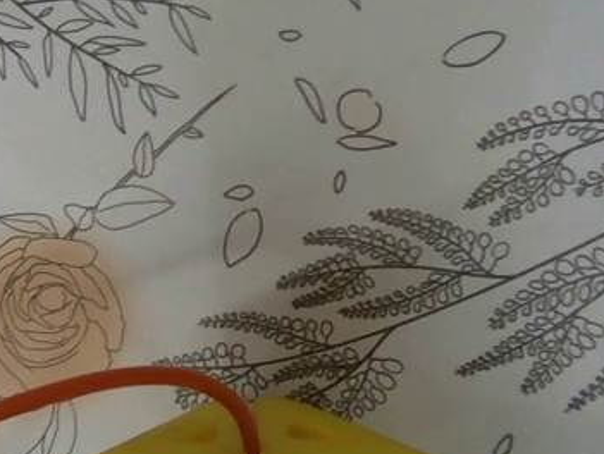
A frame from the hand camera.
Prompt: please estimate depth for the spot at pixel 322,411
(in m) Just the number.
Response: 0.096

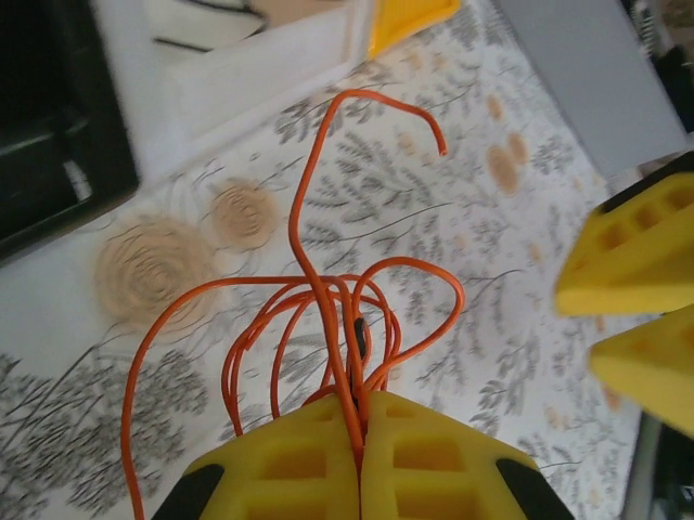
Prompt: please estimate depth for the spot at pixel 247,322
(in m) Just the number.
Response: 0.159

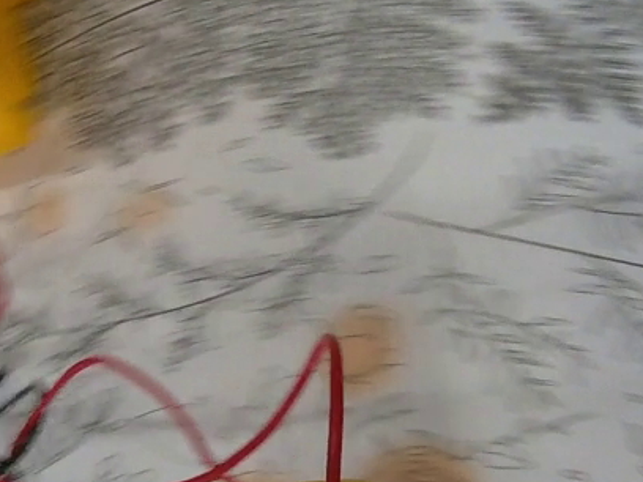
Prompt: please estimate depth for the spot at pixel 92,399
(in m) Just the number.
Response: 0.157

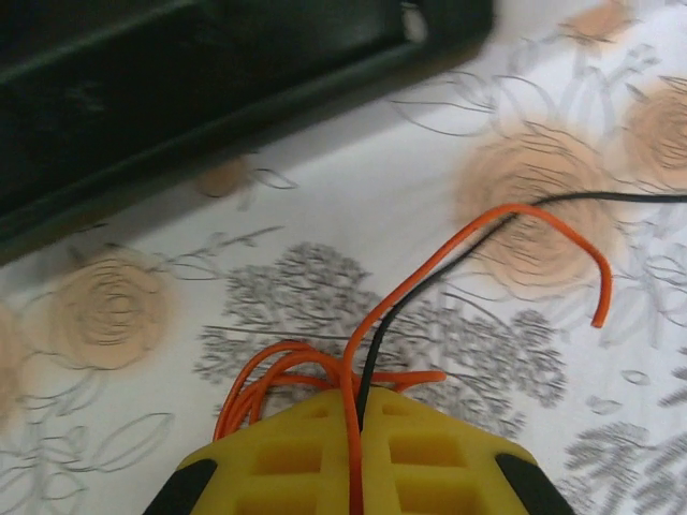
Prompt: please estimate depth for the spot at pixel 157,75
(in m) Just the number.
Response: 0.062

